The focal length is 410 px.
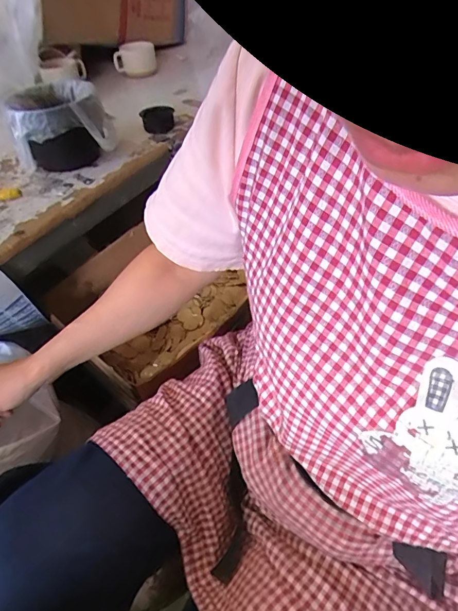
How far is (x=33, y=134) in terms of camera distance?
24.94 inches

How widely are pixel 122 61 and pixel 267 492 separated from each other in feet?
3.611

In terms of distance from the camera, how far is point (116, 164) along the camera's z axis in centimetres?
71.1

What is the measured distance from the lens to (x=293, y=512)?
365mm

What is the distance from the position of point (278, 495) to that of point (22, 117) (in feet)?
2.085

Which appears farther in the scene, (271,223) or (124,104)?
(124,104)

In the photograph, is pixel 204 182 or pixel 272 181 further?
pixel 204 182

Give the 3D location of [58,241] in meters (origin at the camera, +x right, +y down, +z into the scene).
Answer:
(-0.258, -0.096, 0.613)

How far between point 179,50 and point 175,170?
1018 millimetres

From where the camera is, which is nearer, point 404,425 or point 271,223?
point 404,425

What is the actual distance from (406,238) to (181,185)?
0.217 m

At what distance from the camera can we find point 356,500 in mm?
330

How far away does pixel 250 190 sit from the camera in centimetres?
29.1

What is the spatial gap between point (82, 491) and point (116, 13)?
45.36 inches

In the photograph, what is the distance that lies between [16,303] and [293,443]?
17.91 inches

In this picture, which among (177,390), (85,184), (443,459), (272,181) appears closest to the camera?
(443,459)

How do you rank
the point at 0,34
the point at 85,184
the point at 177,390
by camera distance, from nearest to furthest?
the point at 177,390 < the point at 85,184 < the point at 0,34

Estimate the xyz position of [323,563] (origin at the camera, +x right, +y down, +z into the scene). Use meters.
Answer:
(0.090, 0.243, 0.383)

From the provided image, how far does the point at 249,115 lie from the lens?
0.909ft

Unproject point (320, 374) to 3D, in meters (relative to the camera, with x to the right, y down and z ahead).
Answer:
(0.060, 0.046, 0.269)

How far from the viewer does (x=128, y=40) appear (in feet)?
3.439

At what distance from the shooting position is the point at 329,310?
258mm

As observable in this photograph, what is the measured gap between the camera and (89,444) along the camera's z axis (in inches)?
16.50
